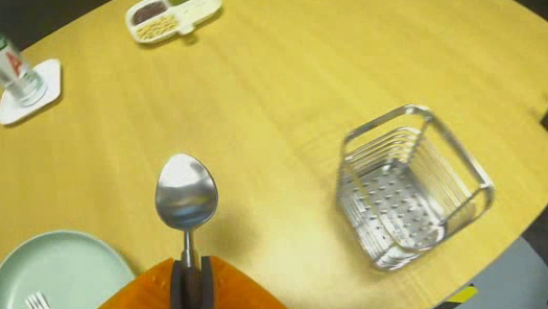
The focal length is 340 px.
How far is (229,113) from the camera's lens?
377 millimetres

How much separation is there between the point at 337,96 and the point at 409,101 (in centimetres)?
8.1

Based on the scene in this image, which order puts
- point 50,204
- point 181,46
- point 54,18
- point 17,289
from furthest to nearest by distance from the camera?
point 54,18, point 181,46, point 50,204, point 17,289

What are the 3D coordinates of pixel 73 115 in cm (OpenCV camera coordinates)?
(-28.0, -6.1, 42.0)

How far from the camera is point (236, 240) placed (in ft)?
0.942

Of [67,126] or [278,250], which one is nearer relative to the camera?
[278,250]

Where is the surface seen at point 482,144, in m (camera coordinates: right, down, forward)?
(0.215, -0.006, 0.302)

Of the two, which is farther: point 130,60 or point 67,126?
point 130,60

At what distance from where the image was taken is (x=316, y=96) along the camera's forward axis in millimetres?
372

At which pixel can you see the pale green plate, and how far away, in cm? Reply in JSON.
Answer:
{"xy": [62, 266], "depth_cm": 27.3}

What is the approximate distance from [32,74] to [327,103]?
0.457m

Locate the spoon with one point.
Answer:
(186, 195)

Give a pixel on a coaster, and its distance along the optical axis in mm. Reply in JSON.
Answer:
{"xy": [52, 78], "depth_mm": 472}

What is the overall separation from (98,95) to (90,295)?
12.63 inches

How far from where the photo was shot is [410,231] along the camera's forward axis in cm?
26.5

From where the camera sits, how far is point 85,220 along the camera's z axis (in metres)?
0.317

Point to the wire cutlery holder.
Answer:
(410, 187)

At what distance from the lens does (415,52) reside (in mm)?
389

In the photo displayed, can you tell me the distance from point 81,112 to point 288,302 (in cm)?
38.7

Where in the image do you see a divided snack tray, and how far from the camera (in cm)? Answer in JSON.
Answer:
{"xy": [174, 12], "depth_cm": 51.2}

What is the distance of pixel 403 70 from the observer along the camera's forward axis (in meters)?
0.375

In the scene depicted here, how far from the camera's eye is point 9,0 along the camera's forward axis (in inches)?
19.27
